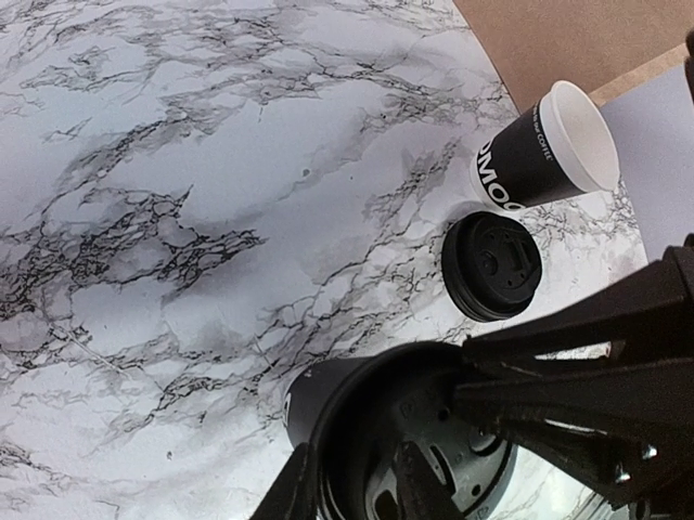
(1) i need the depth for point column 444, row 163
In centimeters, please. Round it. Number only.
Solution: 30
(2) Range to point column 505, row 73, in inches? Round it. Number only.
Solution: 14
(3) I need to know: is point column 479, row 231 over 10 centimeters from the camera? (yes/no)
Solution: Yes
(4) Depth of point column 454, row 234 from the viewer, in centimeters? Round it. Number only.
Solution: 27
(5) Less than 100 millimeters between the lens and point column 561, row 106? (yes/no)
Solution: No
